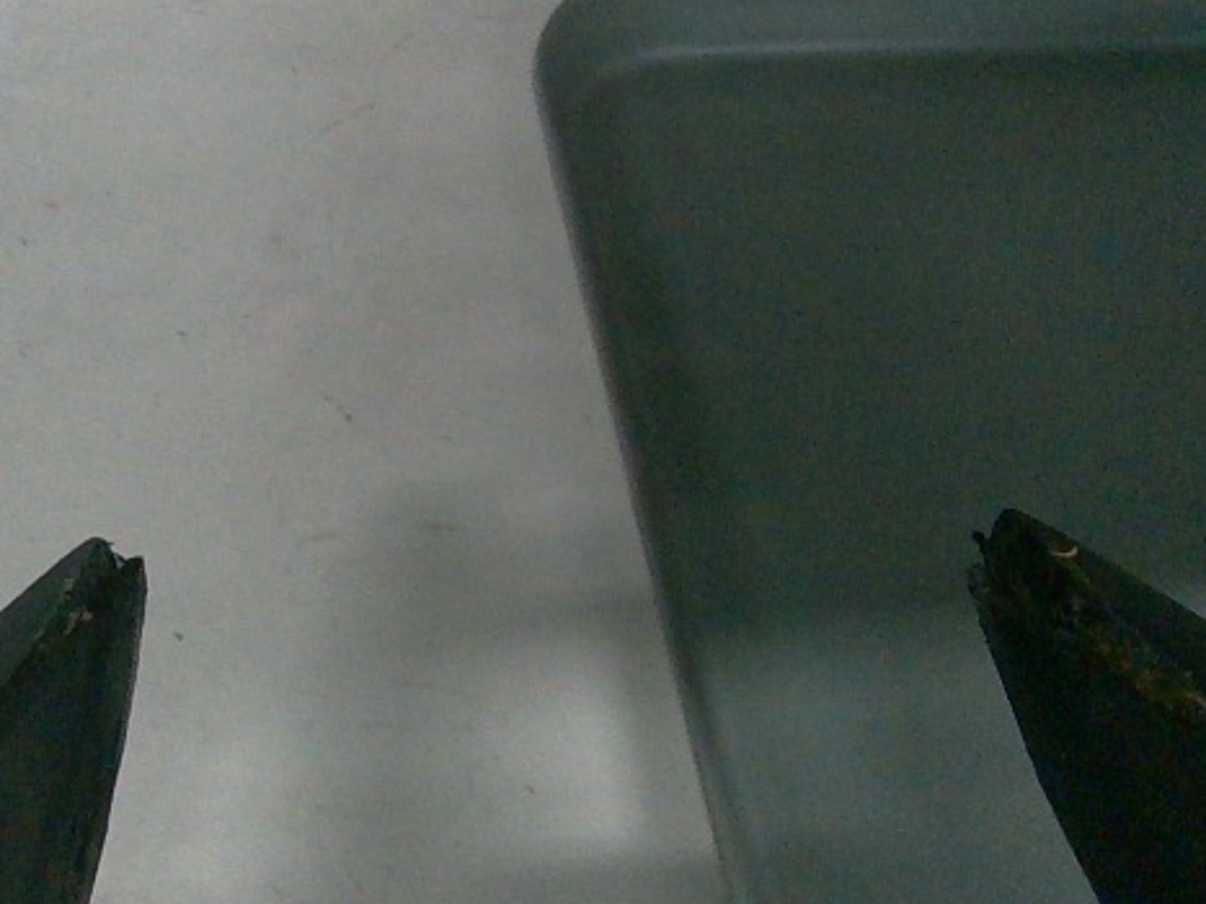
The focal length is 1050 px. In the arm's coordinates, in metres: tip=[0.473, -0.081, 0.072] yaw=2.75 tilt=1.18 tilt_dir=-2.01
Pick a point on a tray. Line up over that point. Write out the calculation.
Tray: at (915, 218)
Going straight down, the gripper lands at: (497, 702)
Offset right in the image ≈ 0.080 m
Offset up in the image ≈ 0.086 m
Image right, in the arm's axes = (cos(yaw), sin(yaw)) = (cos(2.75), sin(2.75)) = (-0.924, 0.382)
Image up, in the arm's axes = (-sin(yaw), cos(yaw)) = (-0.382, -0.924)
Move = offset right * image right + offset up * image up = 0.080 * (-0.924, 0.382) + 0.086 * (-0.382, -0.924) = (-0.107, -0.049) m
Target = tip + move = (0.473, -0.081) + (-0.107, -0.049) = (0.366, -0.130) m
Distance to move = sqrt((-0.107)^2 + (-0.049)^2) = 0.118 m
Already lined up (within 0.02 m)? 0.118 >= 0.02, so no
